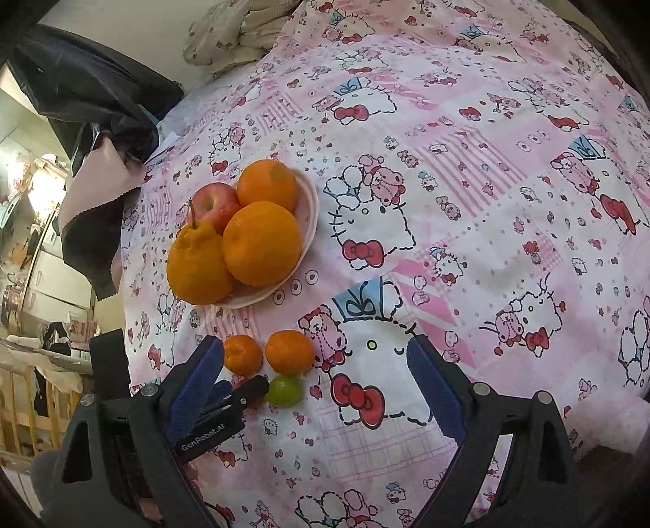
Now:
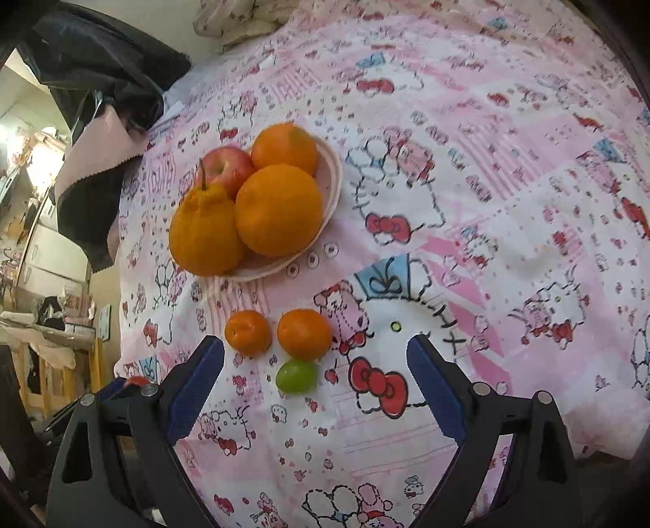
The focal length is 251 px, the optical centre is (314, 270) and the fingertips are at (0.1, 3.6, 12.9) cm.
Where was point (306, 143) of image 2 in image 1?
[286, 179]
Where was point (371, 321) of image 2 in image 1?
[348, 341]
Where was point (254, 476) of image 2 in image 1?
[251, 485]
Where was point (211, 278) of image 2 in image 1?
[208, 306]
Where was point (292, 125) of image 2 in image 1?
[273, 161]
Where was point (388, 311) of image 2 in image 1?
[364, 331]
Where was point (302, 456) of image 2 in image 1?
[292, 465]
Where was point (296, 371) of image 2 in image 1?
[283, 386]
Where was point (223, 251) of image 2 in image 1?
[215, 283]
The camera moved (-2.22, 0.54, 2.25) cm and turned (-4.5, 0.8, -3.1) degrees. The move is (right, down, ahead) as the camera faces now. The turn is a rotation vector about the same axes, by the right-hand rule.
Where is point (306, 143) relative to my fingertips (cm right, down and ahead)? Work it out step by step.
In image 1: (286, 179)
Lens distortion: too large to triangulate
Depth by eye ≈ 24.0 cm
Right of the camera ≈ -0.8 cm
Down from the camera ≈ -13.3 cm
Offset = (right, down, depth) - fingertips = (-0.8, -13.3, 24.0) - (0.1, 3.6, 12.9) = (-0.9, -16.9, 11.1) cm
Is that point where the fingertips would close? no
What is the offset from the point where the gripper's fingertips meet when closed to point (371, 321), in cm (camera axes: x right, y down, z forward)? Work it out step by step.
In image 1: (348, 341)
Lens distortion: small
Corrected for the turn = (348, 341) rotated by (4.5, -0.8, 3.1) degrees = (341, 322)
Parallax in x = 341 - 371 = -30 px
Pixels from centre = 341 - 314 = 27 px
Depth = (focal length × move right - pixels from centre × move ahead) / parallax = (251 × (-2.22) - 27 × 2.25) / (-30) = (-557.22 - 60.75) / (-30) = -617.97 / (-30) = 20.6 cm
Right of the camera ≈ 4.8 cm
Down from the camera ≈ 4.3 cm
Offset = (right, down, depth) - fingertips = (4.8, 4.3, 20.6) - (0.1, 3.6, 12.9) = (4.7, 0.7, 7.7) cm
Is that point where the fingertips would close? no
